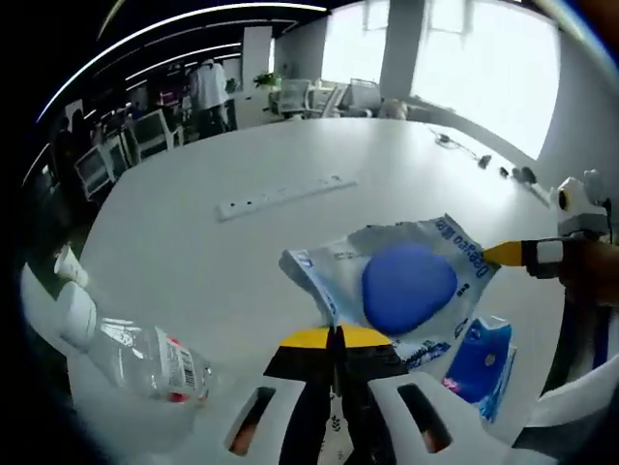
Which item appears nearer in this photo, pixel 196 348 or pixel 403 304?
pixel 403 304

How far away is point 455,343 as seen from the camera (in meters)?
0.202

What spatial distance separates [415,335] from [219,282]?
24.1 centimetres

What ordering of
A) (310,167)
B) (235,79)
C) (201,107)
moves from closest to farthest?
(310,167) < (201,107) < (235,79)

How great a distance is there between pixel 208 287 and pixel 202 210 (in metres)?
0.183

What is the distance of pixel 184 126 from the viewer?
1.867m

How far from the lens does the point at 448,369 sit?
0.579 ft

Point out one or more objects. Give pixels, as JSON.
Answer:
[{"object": "clear plastic bottle", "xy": [145, 358]}]

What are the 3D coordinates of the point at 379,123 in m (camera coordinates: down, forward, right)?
(-0.612, 0.945, 0.267)

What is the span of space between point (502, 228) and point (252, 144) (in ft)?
2.565

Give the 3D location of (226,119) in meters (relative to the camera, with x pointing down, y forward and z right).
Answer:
(-1.608, 2.173, -1.386)

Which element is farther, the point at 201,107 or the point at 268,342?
the point at 201,107

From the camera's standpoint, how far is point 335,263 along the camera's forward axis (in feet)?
0.527

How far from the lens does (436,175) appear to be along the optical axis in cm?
53.4

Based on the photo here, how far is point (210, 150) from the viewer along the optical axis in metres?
0.568

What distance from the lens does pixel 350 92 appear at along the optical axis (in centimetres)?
175.9

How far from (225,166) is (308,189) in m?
0.265

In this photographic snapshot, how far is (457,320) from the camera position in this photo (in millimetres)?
142
